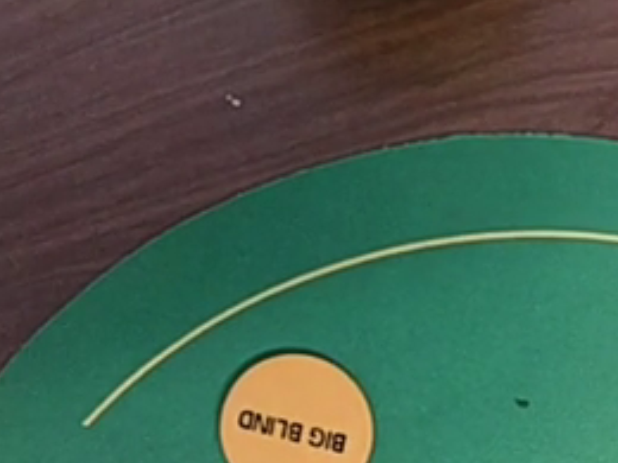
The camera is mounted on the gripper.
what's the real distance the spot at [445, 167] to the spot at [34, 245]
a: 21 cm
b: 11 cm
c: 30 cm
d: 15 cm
d: 15 cm
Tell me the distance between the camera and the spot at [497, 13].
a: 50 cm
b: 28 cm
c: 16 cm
b: 28 cm
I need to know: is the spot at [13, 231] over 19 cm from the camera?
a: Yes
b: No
a: Yes
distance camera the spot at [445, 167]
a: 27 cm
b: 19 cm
a: 27 cm
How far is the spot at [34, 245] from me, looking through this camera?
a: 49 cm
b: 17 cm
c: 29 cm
c: 29 cm
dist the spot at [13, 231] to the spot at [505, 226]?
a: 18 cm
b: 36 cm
a: 18 cm
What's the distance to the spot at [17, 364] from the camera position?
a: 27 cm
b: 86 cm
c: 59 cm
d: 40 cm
a: 27 cm
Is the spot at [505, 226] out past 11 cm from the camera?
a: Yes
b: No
a: Yes
